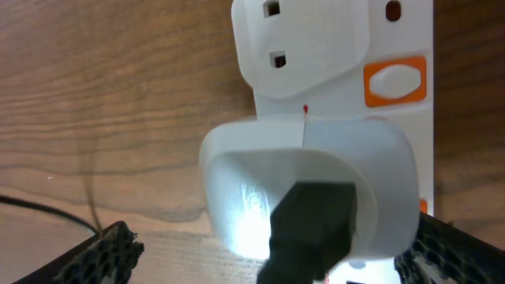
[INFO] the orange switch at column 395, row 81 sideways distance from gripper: right by 5.0 centimeters
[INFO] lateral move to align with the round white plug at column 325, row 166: right by 2.0 centimeters
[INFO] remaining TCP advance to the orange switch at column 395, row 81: 1.6 centimeters
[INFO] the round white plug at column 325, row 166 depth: 6.9 centimeters
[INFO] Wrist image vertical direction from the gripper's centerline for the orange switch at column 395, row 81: up
